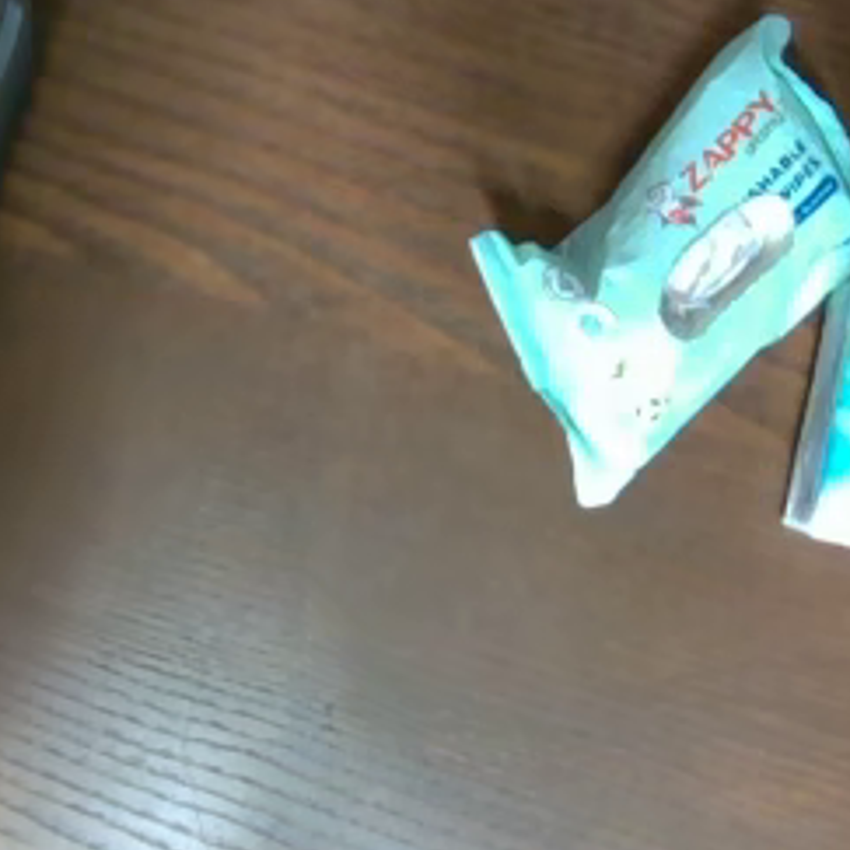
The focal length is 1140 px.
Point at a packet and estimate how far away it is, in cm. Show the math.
Pixel: (743, 222)
Endpoints: (529, 380), (846, 139)
Size in pixels = sqrt((846 - 529)^2 + (380 - 139)^2) = 398 px
Physical size ≈ 10.6 cm
Distance from the camera = focal length * physical size / size in pixels = 1140 * 10.6 / 398 = 30.4 cm
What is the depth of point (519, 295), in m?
0.305
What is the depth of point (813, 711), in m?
0.339
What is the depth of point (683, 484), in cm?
33.9
